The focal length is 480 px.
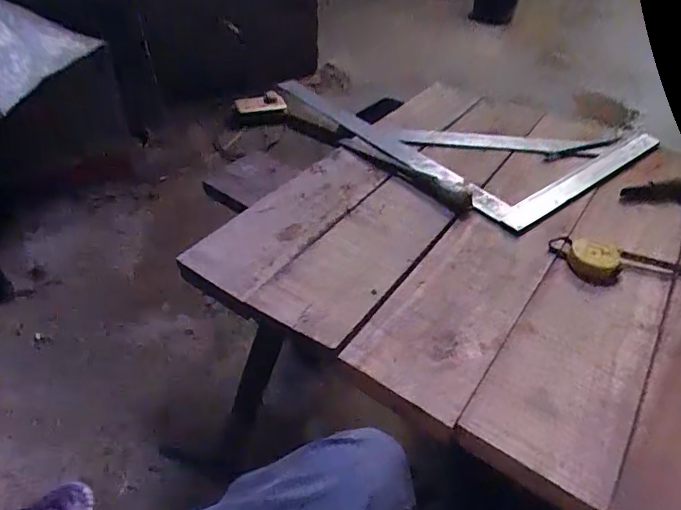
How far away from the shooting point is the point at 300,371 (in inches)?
39.05

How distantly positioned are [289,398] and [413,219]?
551 millimetres

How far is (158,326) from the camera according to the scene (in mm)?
1162

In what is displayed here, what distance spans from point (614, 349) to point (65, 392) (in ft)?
3.64

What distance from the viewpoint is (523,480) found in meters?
0.43

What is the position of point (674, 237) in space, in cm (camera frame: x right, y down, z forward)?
(45.6, -2.3, 65.0)

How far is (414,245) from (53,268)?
109.6 centimetres

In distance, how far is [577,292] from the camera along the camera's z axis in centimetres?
56.9

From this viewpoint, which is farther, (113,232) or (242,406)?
(113,232)

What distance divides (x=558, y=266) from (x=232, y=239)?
1.389 feet

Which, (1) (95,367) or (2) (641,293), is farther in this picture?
(1) (95,367)

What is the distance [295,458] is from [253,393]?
616 mm

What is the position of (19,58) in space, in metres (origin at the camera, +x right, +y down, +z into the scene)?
(-0.750, -0.460, 1.111)

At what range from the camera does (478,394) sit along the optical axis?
0.47 meters

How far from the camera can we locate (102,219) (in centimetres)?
131.5

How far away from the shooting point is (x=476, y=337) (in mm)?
521

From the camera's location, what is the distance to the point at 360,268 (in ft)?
2.01

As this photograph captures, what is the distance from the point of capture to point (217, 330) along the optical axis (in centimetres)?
115.9

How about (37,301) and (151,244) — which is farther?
(151,244)

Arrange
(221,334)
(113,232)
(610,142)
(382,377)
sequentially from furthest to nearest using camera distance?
(113,232), (221,334), (610,142), (382,377)

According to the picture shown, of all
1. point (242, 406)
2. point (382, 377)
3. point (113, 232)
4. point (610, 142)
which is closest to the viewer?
point (382, 377)

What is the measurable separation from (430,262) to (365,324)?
0.13m

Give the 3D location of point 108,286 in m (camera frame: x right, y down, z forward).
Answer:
(-0.615, 0.084, 1.261)
